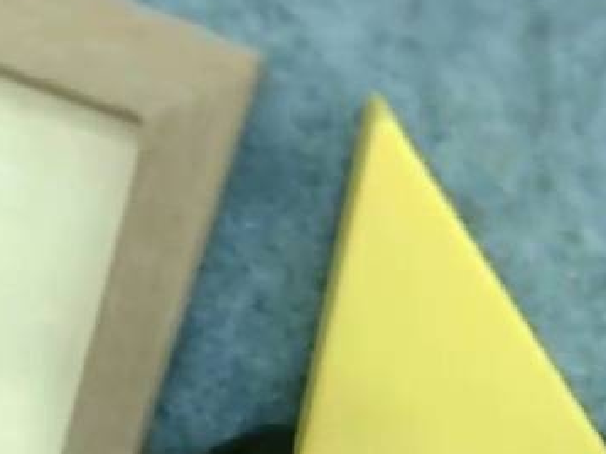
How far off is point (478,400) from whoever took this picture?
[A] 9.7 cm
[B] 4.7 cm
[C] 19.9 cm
A
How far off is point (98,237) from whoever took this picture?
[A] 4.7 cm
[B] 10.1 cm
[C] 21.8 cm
B
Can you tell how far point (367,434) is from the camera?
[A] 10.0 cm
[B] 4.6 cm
A
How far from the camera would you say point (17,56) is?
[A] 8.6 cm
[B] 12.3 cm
A
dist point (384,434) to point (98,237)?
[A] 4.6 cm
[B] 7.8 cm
A
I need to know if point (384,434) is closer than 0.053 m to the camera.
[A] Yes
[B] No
B
